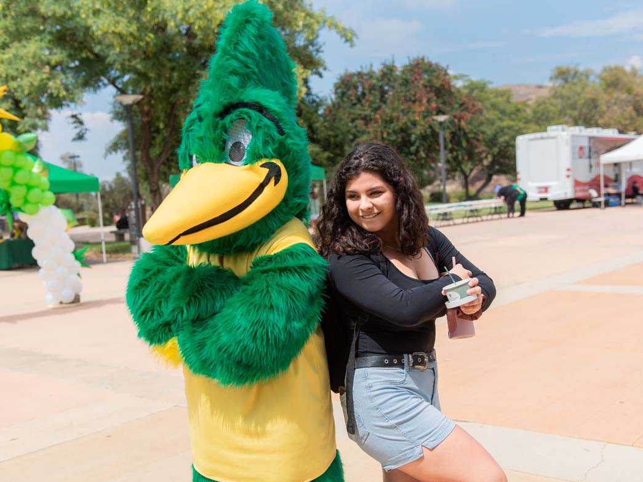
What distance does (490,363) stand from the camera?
523 cm

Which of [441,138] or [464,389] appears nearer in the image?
[464,389]

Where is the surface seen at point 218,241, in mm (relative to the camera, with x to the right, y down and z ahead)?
(-325, 3, 2084)

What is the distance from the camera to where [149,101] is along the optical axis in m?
18.6

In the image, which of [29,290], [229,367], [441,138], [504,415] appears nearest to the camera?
[229,367]

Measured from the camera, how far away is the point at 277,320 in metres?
1.85

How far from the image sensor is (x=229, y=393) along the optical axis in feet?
6.57

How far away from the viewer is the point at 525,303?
300 inches

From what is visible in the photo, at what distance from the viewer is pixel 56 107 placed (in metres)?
17.4

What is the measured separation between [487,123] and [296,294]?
45.1 metres

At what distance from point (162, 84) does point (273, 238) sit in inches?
621

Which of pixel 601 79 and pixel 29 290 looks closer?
pixel 29 290

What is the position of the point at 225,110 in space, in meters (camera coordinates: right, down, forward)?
(-0.30, -0.41, 2.06)

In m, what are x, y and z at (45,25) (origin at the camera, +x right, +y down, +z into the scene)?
(-6.96, -5.45, 16.78)

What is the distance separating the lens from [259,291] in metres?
1.89

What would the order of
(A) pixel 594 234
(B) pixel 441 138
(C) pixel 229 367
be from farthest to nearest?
(B) pixel 441 138
(A) pixel 594 234
(C) pixel 229 367

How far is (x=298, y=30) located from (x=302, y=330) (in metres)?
16.7

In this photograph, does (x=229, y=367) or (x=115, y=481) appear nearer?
(x=229, y=367)

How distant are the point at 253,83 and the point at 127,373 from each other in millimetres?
4069

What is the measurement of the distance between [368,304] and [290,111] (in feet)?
2.34

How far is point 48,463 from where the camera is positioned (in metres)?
3.71

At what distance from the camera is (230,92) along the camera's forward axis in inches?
81.0

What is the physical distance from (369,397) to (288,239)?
1.76ft
